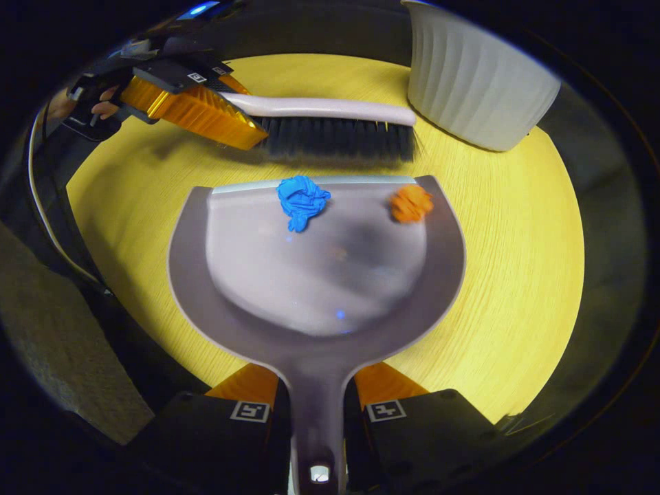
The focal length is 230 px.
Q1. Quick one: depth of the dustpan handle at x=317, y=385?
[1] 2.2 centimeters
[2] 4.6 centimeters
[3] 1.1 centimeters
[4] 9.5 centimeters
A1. 4

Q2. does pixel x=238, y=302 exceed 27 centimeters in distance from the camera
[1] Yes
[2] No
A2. 2

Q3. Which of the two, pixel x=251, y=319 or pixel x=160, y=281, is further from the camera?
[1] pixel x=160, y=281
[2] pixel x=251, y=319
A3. 1

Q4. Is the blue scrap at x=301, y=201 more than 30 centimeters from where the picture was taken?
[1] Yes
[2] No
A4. 2

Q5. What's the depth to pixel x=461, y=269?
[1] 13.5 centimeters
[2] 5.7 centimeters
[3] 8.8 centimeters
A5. 1

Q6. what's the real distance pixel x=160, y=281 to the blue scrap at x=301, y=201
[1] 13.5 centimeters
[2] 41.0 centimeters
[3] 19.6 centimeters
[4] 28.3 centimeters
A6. 3

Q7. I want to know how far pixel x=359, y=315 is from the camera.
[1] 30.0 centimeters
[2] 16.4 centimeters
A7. 2

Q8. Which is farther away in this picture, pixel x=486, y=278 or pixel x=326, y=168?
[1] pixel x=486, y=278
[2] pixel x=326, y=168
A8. 2

